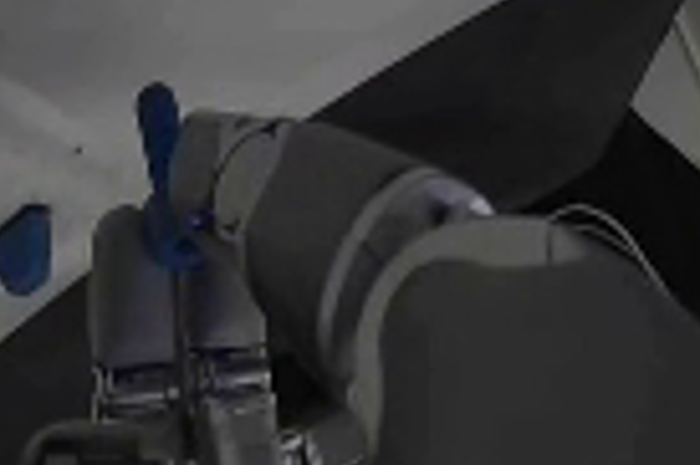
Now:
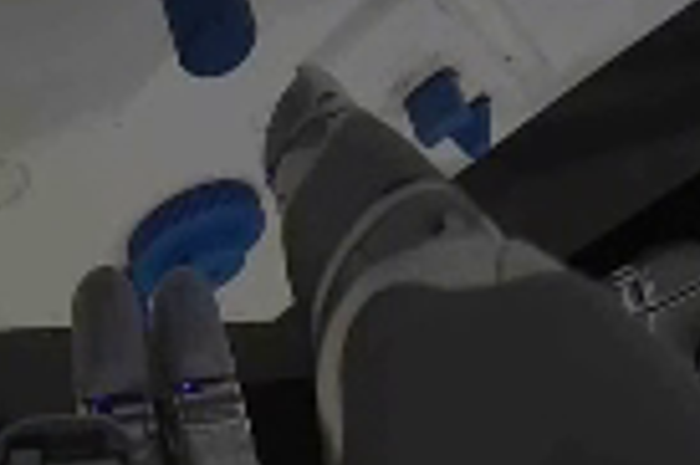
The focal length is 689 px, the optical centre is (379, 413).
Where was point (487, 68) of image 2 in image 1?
[32, 169]
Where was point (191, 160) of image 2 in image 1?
out of view
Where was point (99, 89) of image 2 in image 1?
out of view
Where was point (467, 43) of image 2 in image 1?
out of view
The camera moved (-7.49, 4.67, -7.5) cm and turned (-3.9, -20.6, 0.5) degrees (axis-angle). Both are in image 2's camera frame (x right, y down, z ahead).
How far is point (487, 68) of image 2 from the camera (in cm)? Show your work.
Same point in image 1: (32, 169)
Lens distortion: too large to triangulate
Depth by eye ~ 27.4 cm
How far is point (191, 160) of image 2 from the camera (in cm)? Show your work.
Same point in image 1: out of view, so can't triangulate
Depth by eye ~ 23.8 cm
